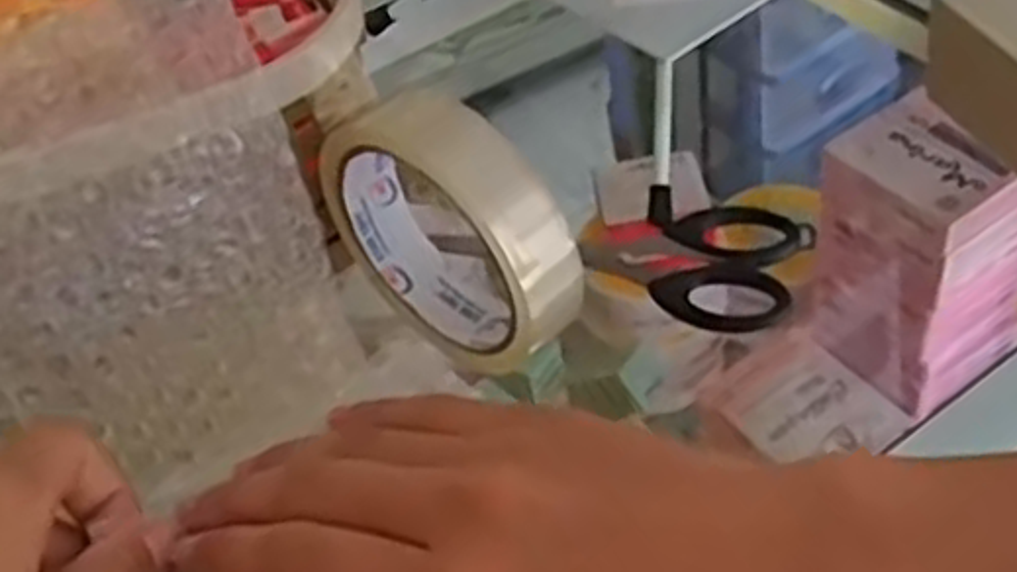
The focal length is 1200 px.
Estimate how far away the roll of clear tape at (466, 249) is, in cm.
38.7
